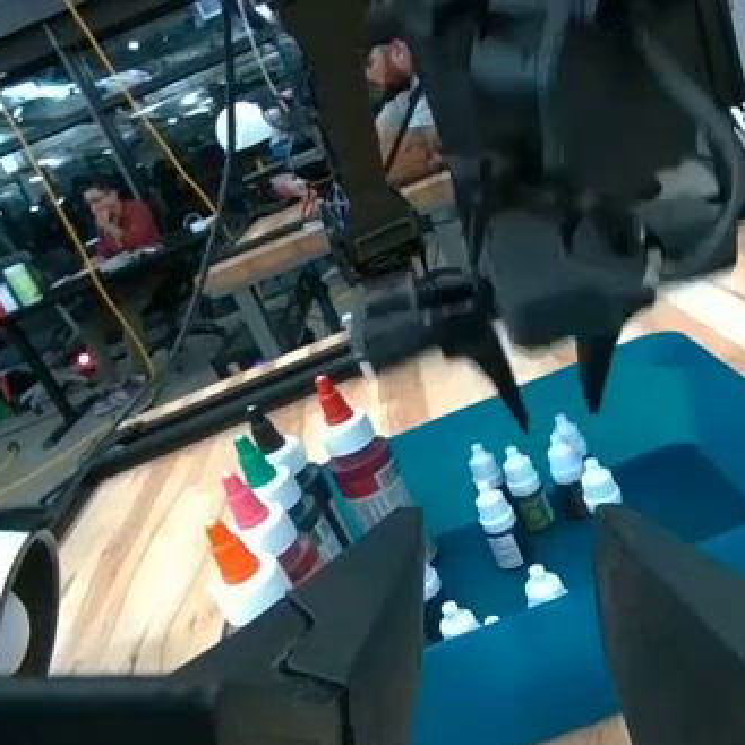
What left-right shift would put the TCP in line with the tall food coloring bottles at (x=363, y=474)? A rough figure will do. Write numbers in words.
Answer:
Six centimetres to the left
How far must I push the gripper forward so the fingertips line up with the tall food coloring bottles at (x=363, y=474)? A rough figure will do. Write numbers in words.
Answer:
Twenty-five centimetres
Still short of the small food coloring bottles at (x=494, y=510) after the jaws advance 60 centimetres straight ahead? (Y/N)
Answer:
N
